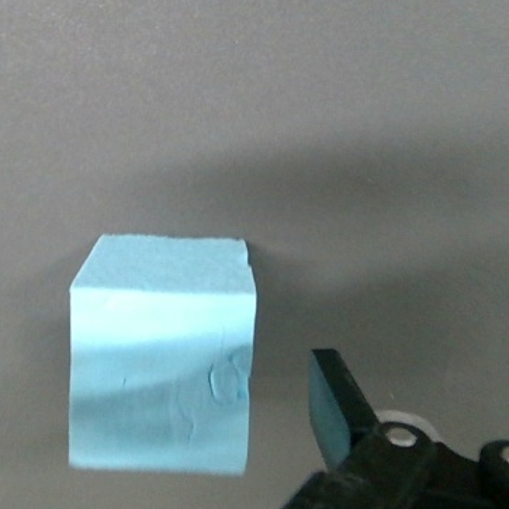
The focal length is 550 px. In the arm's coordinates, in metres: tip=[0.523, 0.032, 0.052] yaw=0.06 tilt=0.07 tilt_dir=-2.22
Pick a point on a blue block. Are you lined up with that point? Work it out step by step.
Blue block: pixel (165, 355)
Going straight down, the gripper lands at: (152, 386)
Offset right in the picture ≈ 0.004 m
Offset up in the picture ≈ 0.011 m
Picture right, in the arm's axes = (cos(yaw), sin(yaw)) = (cos(0.06), sin(0.06)) = (0.998, 0.060)
Picture up, in the arm's axes = (-sin(yaw), cos(yaw)) = (-0.060, 0.998)
Move = offset right × picture right + offset up × picture up = 0.004 × (0.998, 0.060) + 0.011 × (-0.060, 0.998) = (0.003, 0.011) m
Goal = tip + move = (0.523, 0.032) + (0.003, 0.011) = (0.526, 0.043) m
Distance to move = √(0.003² + 0.011²) = 0.011 m
Lined up (within 0.02 m)? 0.011 < 0.02, so yes
